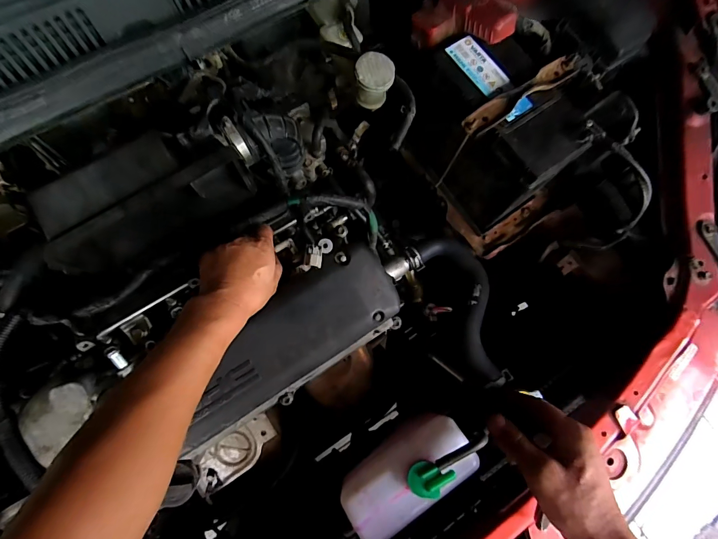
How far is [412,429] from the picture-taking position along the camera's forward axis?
49.8 cm

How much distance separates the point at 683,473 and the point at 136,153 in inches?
70.40

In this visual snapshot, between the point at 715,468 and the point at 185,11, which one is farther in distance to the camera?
the point at 715,468

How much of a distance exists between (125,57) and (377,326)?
398 mm

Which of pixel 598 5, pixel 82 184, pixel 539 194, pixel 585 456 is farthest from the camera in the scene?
pixel 539 194

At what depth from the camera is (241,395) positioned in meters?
0.452

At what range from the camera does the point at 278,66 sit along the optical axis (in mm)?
610

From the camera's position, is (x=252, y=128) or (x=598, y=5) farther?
(x=598, y=5)

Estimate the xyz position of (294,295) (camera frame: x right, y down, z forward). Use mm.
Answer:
(-83, 33, 470)

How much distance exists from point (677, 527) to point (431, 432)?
4.367 feet

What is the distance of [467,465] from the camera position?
0.465 metres

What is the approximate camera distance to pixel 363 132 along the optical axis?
866mm

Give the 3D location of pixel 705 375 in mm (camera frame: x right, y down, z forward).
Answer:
(474, 145, 503)

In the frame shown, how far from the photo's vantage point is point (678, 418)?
0.496 meters

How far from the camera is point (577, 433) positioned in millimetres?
327

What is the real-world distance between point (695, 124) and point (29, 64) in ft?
2.614

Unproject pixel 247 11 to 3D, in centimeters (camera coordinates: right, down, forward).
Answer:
(-11.4, -26.3, 37.4)

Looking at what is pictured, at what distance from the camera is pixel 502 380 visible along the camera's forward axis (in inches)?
21.18

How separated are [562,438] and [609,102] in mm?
446

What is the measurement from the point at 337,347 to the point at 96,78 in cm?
38.0

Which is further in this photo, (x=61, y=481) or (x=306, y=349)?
(x=306, y=349)

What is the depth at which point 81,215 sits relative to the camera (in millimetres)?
400

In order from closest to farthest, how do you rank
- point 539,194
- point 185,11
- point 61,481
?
point 61,481
point 185,11
point 539,194
